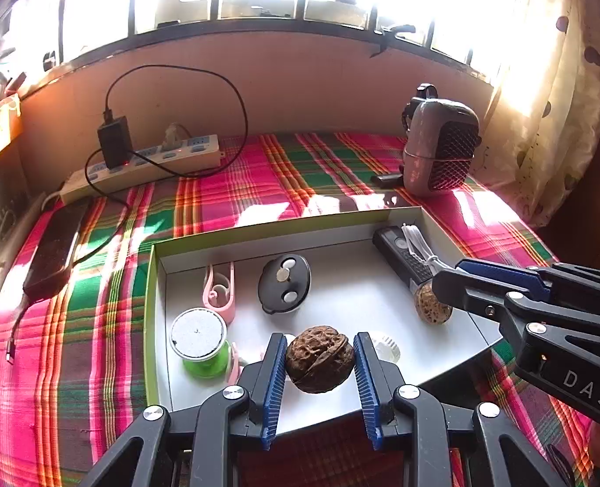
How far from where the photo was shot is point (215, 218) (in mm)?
265

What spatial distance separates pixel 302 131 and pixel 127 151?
1.017ft

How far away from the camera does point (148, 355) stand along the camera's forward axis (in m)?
0.124

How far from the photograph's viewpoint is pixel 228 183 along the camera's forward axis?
31.4 centimetres

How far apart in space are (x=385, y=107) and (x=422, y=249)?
404 millimetres

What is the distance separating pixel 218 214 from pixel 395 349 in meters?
0.209

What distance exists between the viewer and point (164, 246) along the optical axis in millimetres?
188

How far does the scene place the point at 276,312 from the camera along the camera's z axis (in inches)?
7.00

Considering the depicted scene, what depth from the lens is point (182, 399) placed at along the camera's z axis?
0.134 m

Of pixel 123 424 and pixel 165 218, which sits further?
pixel 165 218

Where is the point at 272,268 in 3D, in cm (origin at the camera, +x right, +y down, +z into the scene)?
(-2.0, 1.8, 19.9)

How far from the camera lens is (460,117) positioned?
25.9 cm

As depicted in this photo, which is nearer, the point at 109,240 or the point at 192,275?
the point at 192,275

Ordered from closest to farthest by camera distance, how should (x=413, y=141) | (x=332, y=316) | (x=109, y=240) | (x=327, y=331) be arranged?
(x=327, y=331)
(x=332, y=316)
(x=109, y=240)
(x=413, y=141)

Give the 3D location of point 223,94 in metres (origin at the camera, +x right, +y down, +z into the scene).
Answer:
(-0.131, -0.253, 0.393)

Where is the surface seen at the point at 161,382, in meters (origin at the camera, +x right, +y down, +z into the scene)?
(-0.083, 0.079, 0.129)

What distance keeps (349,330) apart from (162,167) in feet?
1.002

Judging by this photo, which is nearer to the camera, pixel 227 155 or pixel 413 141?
pixel 413 141

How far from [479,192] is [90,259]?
1.819 ft

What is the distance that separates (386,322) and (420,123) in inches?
9.06

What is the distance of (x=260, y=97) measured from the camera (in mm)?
418

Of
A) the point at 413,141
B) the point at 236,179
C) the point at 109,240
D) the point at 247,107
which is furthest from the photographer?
the point at 247,107

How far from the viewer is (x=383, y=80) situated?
445 mm
